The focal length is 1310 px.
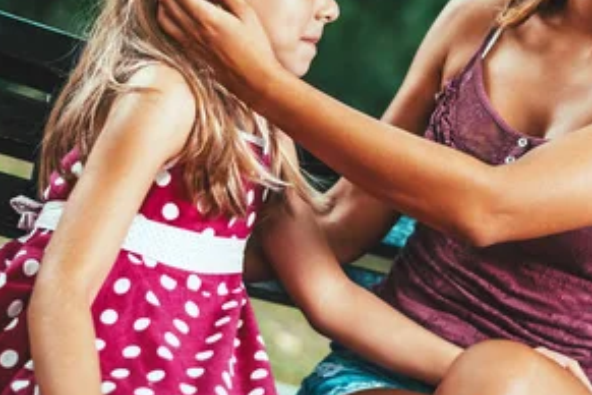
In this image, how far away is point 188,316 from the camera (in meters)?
2.16

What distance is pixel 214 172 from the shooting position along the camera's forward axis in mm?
2154

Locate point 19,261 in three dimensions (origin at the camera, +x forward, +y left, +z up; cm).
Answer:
(212, 44, -10)

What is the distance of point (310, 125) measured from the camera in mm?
2031

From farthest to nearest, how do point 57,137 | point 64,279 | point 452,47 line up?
point 452,47 → point 57,137 → point 64,279

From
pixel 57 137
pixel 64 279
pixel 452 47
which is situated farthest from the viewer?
pixel 452 47

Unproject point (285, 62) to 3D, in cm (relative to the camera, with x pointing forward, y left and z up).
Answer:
(229, 2, 24)

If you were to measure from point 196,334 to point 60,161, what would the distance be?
41 cm

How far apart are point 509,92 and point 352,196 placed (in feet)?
1.25

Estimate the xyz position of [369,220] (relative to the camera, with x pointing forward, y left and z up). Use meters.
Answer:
(2.67, -0.15, -0.05)

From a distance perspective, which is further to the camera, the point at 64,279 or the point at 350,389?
the point at 350,389

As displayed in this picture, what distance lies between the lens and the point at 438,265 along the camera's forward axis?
255 cm

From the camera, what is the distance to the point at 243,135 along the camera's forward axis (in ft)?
7.44

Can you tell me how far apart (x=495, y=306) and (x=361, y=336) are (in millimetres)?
270

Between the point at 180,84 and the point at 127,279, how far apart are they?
1.05 ft

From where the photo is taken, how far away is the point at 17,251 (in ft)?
7.26

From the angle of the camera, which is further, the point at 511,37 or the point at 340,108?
the point at 511,37

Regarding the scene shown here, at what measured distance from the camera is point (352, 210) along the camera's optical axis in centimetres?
266

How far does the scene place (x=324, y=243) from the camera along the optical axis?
8.33 feet

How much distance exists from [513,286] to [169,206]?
70 cm

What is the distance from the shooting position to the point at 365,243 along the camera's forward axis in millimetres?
2713

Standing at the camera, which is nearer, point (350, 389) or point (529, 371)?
point (529, 371)

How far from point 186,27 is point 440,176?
1.53 ft
